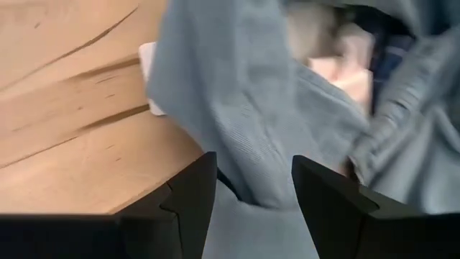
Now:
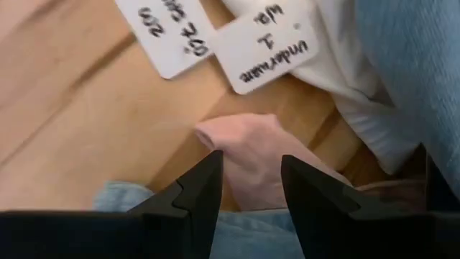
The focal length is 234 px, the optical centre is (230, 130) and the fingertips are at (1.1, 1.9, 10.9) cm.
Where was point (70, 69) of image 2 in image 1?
[83, 117]
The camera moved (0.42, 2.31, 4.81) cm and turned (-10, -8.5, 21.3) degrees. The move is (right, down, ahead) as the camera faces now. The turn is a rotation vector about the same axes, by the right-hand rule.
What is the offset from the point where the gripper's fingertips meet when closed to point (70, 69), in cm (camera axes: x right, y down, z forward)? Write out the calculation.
In image 1: (83, 117)
Lens distortion: small
Corrected for the turn = (83, 117) rotated by (10, 8.5, -21.3) degrees = (124, 124)
Parallax in y = 124 - 69 = 55 px
Pixels from centre = 124 - 130 = -6 px
Depth = (focal length * move down - pixels from centre * move ahead) / parallax = (234 * 2.31 - (-6) * 4.81) / 55 = (540.54 - (-28.86)) / 55 = 569.4 / 55 = 10.4 cm
Right of the camera = (x - centre x) * depth / focal length = (70 - 230) * 10.4 / 234 = -7.1 cm
Down from the camera = (y - centre y) * depth / focal length = (69 - 130) * 10.4 / 234 = -2.7 cm
Offset = (right, down, depth) - fingertips = (-7.1, -2.7, 10.4) - (1.1, 1.9, 10.9) = (-8.2, -4.6, -0.5) cm
Between the fingers? no
